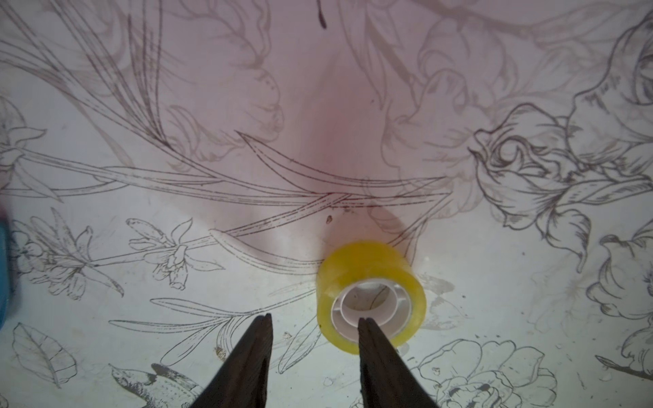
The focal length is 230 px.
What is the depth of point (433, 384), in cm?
14.2
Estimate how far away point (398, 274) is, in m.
0.093
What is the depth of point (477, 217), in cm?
10.3
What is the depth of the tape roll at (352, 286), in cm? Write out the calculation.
True size ≈ 4.4 cm
Edge pixels: (317, 305), (421, 286)
Size in the image = √((421 − 317)² + (305 − 286)²) = 106 px
Distance from the camera = focal length × true size ÷ size in the image = 230 × 4.4 ÷ 106 = 9.5 cm
